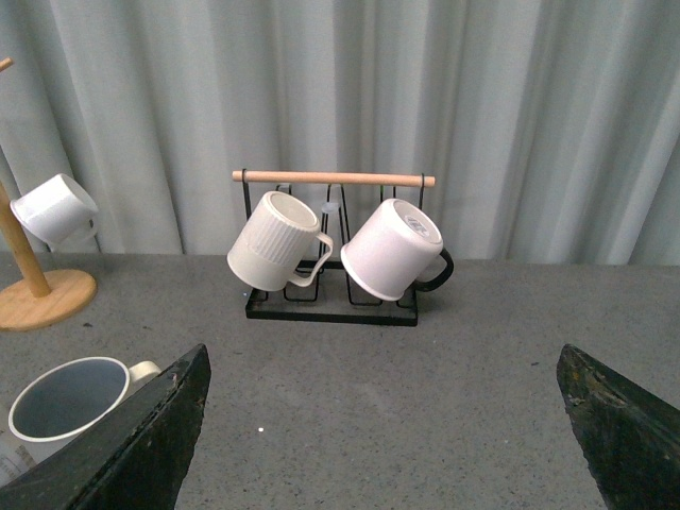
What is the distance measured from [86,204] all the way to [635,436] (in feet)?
2.03

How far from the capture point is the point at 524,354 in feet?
1.63

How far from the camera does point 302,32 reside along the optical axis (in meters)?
0.54

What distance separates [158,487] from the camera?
77 millimetres

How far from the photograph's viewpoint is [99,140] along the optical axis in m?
0.59

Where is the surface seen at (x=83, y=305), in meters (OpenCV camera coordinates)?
(-0.353, 0.062, 0.576)

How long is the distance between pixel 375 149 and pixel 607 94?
31.8 centimetres

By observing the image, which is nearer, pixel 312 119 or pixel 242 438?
pixel 242 438

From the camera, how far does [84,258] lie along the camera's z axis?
0.69 m

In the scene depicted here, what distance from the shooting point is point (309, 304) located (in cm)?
57.4

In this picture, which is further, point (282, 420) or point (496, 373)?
point (496, 373)

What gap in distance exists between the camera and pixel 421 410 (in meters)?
0.43

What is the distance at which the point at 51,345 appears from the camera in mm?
511

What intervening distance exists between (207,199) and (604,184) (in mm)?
610

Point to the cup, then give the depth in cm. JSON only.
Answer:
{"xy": [67, 404], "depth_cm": 35.5}

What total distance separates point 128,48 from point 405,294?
0.49m

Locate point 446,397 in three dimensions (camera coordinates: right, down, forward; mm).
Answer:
(111, 144, 442)

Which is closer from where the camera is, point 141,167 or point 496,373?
point 496,373
